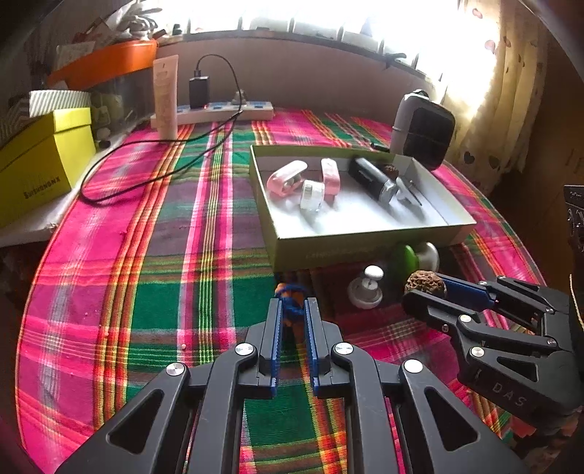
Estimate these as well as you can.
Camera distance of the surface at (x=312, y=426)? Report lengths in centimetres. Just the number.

9.8

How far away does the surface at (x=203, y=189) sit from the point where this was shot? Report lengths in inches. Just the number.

8.8

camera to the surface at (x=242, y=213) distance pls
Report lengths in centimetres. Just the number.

20.3

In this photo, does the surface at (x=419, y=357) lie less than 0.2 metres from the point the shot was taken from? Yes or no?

Yes

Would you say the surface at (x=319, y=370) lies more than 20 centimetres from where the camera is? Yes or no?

No

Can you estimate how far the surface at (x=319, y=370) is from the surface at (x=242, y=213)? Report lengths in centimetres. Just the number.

16.2

